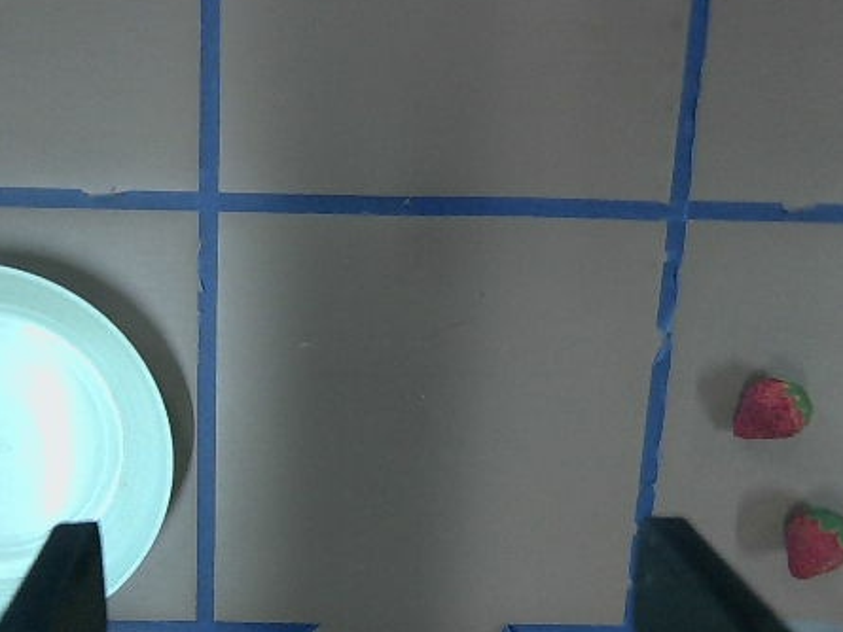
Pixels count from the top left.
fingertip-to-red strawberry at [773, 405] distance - 36.2cm
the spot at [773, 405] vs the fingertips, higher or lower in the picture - higher
